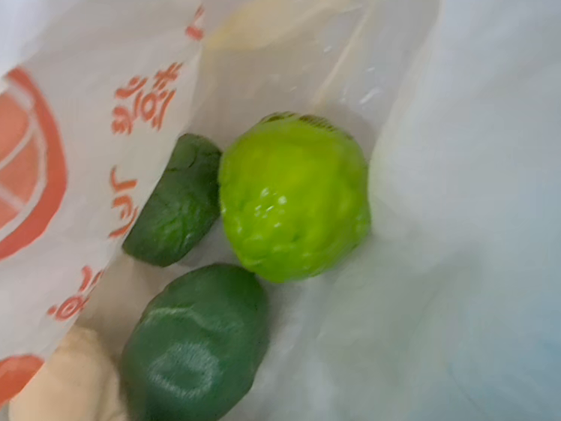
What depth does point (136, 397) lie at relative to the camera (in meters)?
0.25

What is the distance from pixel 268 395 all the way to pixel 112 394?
83 millimetres

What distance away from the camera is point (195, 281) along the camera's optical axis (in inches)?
10.27

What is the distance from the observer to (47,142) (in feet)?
0.42

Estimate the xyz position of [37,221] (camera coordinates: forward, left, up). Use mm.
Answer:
(142, 74, -3)

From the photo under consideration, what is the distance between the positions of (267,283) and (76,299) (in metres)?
0.13

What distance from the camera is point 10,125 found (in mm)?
118

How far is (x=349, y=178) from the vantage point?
0.24 m

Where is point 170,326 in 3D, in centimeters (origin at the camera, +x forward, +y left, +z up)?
(24.9, 5.6, -5.4)

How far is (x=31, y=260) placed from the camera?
0.489 feet

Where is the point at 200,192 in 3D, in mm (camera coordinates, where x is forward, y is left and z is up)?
(273, 45, 9)

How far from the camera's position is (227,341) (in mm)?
249

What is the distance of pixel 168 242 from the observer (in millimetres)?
271

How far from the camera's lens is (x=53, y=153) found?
133mm
